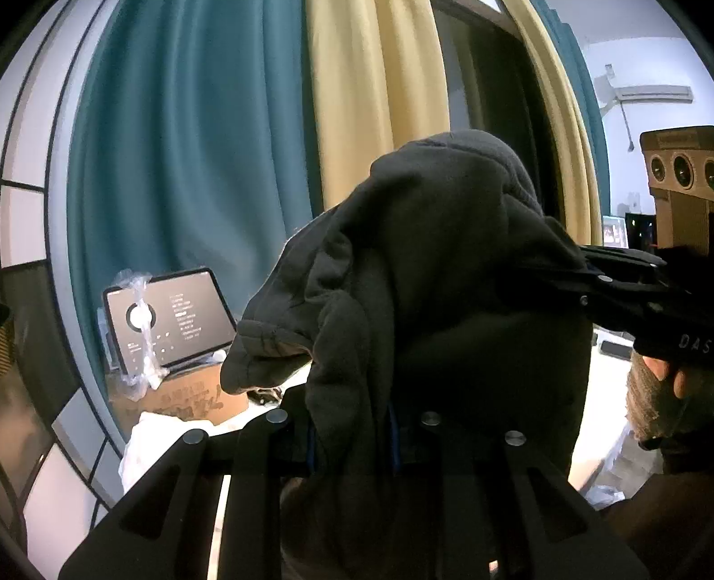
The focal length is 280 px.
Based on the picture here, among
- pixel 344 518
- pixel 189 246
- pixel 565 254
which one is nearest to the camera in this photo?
pixel 344 518

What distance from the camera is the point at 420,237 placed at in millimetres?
96

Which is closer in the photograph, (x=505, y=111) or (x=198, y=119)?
(x=198, y=119)

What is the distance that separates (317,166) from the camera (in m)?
0.562

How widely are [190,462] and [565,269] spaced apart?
0.145m

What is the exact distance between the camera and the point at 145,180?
400 mm

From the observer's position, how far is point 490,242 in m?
0.094

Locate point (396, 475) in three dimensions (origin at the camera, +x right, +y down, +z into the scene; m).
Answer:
(0.011, 0.051, 0.064)

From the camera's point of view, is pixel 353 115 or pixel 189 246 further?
pixel 353 115

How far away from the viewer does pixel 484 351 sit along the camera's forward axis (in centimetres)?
9.5

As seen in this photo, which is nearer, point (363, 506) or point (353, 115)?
point (363, 506)

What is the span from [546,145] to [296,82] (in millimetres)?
1112

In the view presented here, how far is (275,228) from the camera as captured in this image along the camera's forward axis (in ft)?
1.695

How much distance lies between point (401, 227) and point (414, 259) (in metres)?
0.013

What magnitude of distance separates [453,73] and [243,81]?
3.111ft

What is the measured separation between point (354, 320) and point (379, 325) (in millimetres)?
10

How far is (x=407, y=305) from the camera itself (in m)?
0.098

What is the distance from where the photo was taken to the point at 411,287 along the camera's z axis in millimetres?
98

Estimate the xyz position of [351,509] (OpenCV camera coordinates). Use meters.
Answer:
(-0.001, 0.068, 0.065)

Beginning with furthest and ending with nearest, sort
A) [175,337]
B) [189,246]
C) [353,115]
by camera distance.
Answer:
1. [353,115]
2. [189,246]
3. [175,337]

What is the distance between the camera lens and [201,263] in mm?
492

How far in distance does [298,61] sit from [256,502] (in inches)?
28.44

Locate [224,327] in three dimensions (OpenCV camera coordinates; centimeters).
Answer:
(-24.0, 6.8, 45.7)
